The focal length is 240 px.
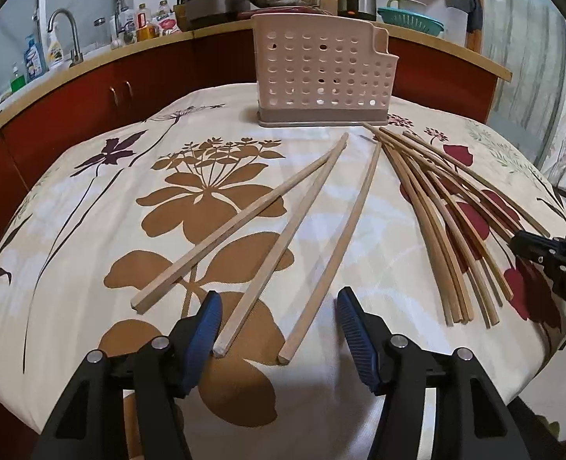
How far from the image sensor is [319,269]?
14.0 centimetres

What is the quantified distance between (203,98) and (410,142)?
17.35 inches

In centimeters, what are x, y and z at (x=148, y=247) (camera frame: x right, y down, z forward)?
(-9.6, 1.2, 15.1)

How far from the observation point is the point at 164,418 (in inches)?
1.56

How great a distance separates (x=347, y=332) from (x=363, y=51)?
0.293 metres

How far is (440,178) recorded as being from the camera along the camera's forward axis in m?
0.208

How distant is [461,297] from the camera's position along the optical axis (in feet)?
0.375

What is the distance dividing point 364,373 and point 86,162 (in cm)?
41.6

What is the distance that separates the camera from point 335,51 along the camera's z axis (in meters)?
0.215

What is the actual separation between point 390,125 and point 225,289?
0.318 metres

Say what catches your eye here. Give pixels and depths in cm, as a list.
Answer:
- pink perforated utensil holder (321,76): 23.9 cm

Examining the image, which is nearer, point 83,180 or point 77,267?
point 77,267

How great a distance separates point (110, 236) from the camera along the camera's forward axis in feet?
0.524

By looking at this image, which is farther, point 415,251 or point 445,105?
point 445,105

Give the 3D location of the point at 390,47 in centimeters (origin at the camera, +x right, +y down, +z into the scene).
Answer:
(31.9, -53.5, 49.5)

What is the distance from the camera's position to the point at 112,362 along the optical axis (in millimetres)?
58

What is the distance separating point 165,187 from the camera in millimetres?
200

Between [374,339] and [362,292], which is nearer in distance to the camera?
[374,339]
